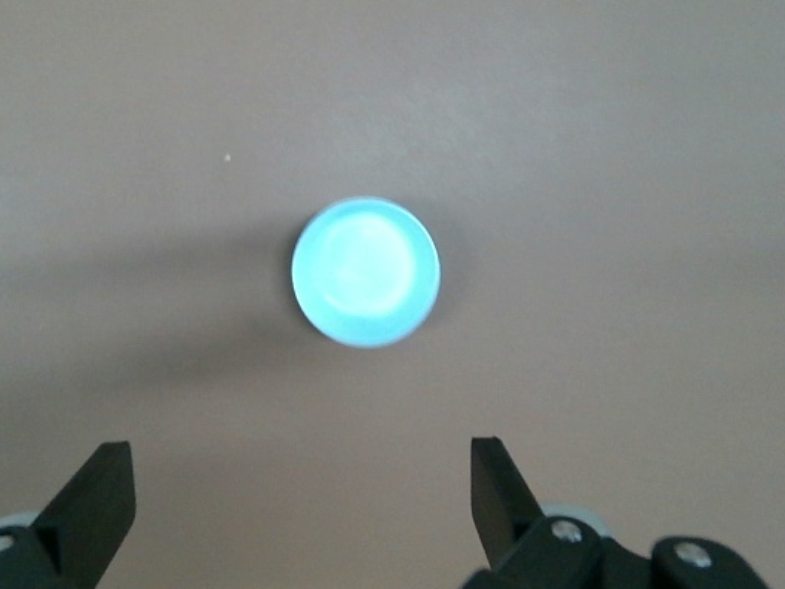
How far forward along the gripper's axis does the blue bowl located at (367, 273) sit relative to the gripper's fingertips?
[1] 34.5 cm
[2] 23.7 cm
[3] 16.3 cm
[1] 34.5 cm
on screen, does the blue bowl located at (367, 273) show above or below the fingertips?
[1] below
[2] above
[2] above
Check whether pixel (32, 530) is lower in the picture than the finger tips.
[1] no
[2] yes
[2] yes
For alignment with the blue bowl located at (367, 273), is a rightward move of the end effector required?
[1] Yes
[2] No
[1] Yes
